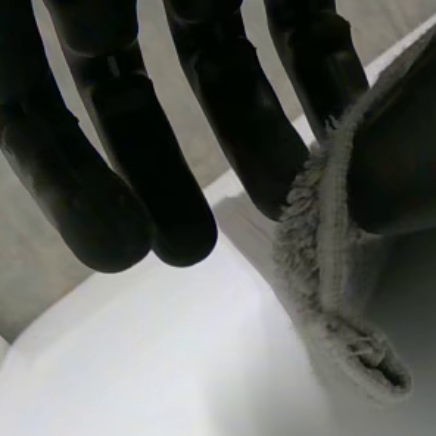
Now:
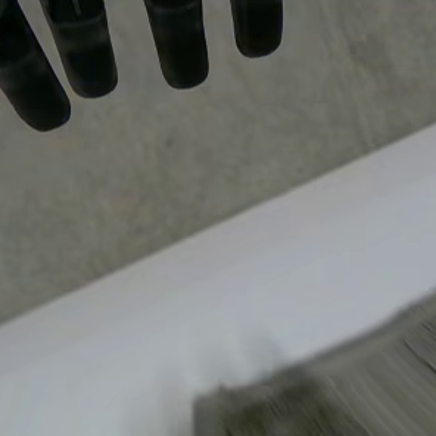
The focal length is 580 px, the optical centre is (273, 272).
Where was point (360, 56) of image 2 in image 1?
out of view
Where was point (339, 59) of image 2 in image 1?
out of view
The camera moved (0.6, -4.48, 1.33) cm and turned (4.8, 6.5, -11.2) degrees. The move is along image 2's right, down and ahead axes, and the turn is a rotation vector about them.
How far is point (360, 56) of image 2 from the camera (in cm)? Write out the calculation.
Match in image 1: out of view, so can't triangulate
Depth by eye ≈ 63.0 cm
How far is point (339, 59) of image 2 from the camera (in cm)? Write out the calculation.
Match in image 1: out of view, so can't triangulate
Depth by eye ≈ 62.5 cm
